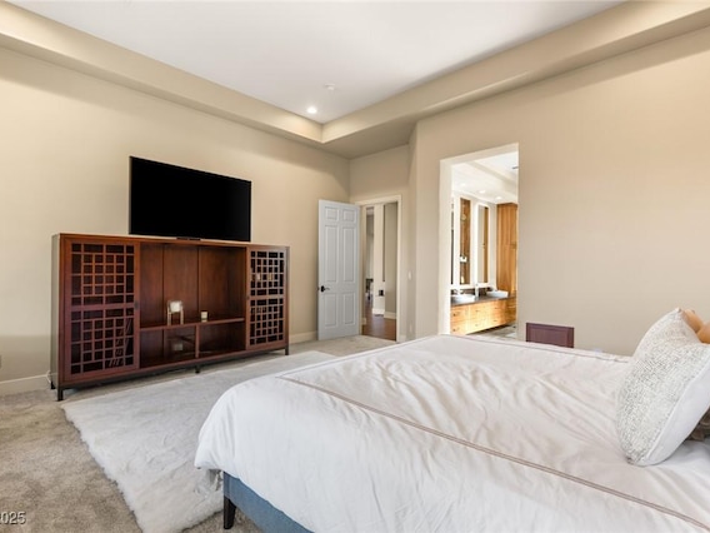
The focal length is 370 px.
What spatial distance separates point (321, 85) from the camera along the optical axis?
177 inches

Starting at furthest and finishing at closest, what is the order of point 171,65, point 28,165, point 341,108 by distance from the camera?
point 341,108
point 171,65
point 28,165

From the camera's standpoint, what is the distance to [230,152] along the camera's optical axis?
4.96 m

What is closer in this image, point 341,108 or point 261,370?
point 261,370

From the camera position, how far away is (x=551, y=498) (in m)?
0.83

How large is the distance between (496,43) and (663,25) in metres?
1.30

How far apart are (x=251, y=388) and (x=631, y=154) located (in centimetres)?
372

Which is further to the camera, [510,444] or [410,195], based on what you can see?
[410,195]

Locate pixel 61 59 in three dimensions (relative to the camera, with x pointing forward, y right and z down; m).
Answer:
(3.50, -2.77, -1.96)

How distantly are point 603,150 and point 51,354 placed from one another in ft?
18.2

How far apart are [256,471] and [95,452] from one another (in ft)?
5.31

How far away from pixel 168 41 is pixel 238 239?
87.5 inches

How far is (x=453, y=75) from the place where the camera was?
13.8 feet

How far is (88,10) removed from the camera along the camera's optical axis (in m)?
3.21

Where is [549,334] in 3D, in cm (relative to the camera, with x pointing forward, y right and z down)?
(375, 197, 69)

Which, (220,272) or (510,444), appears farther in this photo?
(220,272)

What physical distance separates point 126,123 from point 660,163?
5258mm

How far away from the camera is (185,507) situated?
5.81ft

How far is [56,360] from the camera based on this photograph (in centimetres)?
329

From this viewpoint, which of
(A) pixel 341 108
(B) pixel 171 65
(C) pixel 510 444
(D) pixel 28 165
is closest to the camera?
(C) pixel 510 444

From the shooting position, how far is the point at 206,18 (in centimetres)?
329

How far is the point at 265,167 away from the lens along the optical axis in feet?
17.5

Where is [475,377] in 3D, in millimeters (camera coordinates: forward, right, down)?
(1700, 555, 508)
